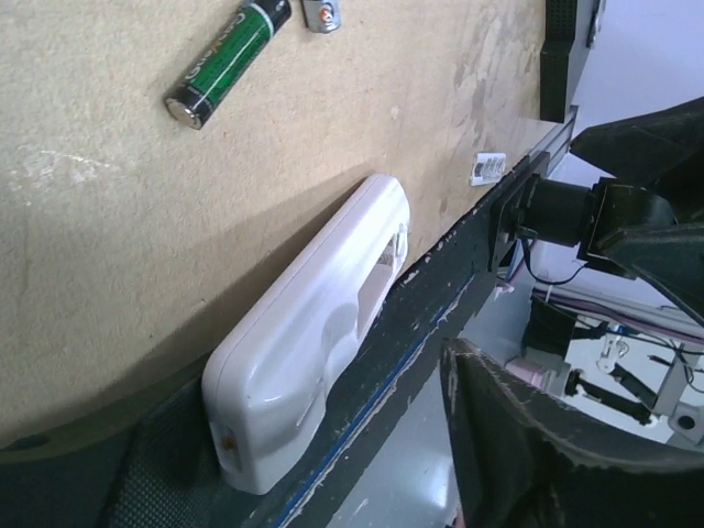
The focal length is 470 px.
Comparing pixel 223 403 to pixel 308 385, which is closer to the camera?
pixel 223 403

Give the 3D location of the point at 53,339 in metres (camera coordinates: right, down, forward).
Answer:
(-0.065, 0.017, 0.105)

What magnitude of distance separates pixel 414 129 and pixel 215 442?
18.1 cm

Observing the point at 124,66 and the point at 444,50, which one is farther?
the point at 444,50

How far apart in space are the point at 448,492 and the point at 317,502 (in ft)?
1.407

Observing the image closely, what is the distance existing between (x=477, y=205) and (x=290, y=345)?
0.286 metres

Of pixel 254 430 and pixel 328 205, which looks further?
pixel 328 205

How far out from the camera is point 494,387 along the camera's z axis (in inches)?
3.95

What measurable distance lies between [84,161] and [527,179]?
1.434ft

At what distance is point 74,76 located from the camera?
94 millimetres

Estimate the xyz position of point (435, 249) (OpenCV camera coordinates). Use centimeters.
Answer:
(5.6, -1.0, 31.4)

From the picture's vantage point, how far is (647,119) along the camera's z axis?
21.8 cm

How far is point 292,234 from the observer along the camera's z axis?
0.172 meters

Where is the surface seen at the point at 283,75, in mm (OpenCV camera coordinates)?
(-21, -57, 144)

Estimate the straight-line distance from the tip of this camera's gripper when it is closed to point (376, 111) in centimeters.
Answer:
10.4

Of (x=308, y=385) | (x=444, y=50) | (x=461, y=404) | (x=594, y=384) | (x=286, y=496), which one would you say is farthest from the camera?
(x=594, y=384)

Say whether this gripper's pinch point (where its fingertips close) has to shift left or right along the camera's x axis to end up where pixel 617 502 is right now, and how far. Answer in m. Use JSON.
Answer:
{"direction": "right", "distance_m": 0.028}

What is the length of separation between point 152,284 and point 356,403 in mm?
162

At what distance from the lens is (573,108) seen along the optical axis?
68.4cm

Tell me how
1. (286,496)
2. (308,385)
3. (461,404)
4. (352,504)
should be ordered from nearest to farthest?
(461,404) → (308,385) → (286,496) → (352,504)

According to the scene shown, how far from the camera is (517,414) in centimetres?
8.6

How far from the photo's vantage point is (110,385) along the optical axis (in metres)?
0.122

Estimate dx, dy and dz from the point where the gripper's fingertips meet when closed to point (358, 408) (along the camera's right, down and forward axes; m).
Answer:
(0.005, 0.055, 0.116)

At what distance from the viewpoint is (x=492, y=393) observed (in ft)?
0.321

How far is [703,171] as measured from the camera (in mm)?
234

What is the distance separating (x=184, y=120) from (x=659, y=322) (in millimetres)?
819

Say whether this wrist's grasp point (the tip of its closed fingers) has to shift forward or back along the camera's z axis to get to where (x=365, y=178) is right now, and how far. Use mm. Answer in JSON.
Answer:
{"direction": "forward", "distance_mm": 49}
